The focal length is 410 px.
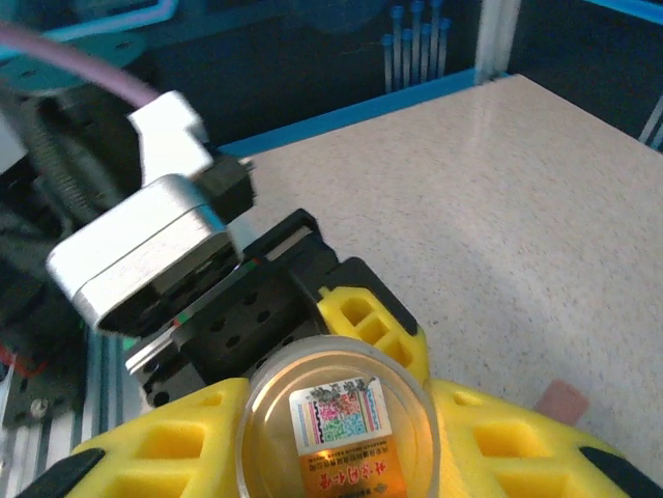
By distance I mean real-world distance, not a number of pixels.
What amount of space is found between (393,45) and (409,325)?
66.6 centimetres

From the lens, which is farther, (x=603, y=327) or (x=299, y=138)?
(x=299, y=138)

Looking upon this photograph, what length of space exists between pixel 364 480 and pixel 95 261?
0.08 m

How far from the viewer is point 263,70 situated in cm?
64.0

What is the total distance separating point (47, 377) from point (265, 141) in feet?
1.51

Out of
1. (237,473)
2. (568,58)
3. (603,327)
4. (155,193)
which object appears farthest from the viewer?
(568,58)

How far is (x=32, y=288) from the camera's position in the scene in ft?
1.21

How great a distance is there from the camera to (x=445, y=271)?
45.0 cm

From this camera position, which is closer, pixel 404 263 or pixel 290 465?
pixel 290 465

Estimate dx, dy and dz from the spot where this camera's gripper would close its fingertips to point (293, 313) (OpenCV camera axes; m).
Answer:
(-0.019, -0.007, 0.092)

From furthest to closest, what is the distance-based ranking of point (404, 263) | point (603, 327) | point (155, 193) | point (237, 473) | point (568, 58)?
point (568, 58) → point (404, 263) → point (603, 327) → point (155, 193) → point (237, 473)

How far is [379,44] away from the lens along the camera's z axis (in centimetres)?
68.5

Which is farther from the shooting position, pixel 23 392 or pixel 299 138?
pixel 299 138

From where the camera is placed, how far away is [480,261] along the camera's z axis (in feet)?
1.49

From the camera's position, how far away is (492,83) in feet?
2.37

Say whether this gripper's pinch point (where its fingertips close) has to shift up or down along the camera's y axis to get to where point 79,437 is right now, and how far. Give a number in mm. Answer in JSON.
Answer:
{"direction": "down", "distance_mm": 135}

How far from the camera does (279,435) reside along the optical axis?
6.7 centimetres

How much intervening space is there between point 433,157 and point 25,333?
53.3 cm

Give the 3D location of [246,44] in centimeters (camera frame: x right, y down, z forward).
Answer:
(-13.1, -31.4, 60.5)

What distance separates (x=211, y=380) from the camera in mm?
160

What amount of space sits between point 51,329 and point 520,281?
19.01 inches

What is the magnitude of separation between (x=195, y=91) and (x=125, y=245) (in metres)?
0.60

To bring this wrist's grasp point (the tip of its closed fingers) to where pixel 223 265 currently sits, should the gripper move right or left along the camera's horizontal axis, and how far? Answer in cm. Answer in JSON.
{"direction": "left", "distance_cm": 3.6}

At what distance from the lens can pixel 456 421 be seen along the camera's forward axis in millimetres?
71

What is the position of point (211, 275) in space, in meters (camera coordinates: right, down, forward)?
(-0.038, 0.007, 0.129)

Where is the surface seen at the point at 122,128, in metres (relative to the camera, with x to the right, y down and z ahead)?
(-0.086, -0.051, 0.164)

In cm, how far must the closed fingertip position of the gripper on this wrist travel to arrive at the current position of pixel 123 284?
6.0
